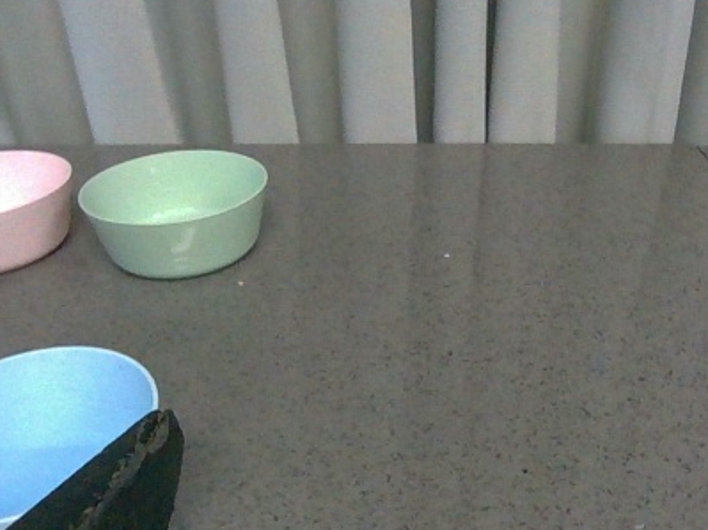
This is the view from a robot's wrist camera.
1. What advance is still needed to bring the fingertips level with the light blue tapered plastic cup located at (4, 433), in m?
Roughly 0.10 meters.
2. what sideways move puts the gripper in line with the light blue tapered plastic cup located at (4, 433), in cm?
Left 14 centimeters.
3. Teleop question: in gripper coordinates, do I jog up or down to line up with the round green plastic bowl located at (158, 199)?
Down.
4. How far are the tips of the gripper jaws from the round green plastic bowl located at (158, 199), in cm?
Roughly 44 centimeters.
